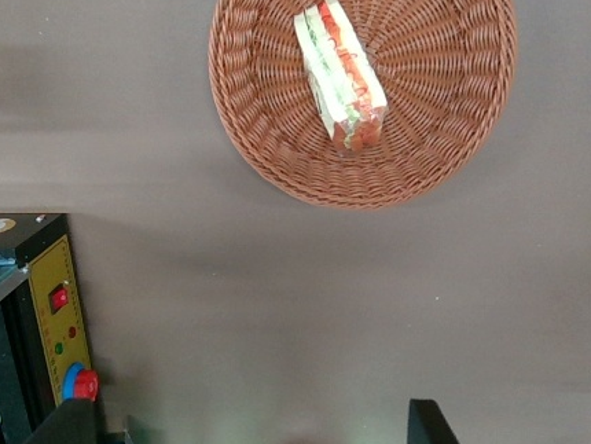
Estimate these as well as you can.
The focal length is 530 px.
I'd like the distance from the camera to the spot at (235, 171). [metres]
0.614 m.
How far is the spot at (352, 183) from me, looking through this camera (metres)?
0.574 m.
Camera distance of the spot at (359, 120) (metres)?
0.454 m.
how far away is the spot at (505, 156) from the camera in this shot
[metres]
0.592 m.
Along the viewing direction, how far away is the spot at (59, 124) (metres)?
0.606 m.
depth from camera for the spot at (6, 200)
[metres]
0.639 m.
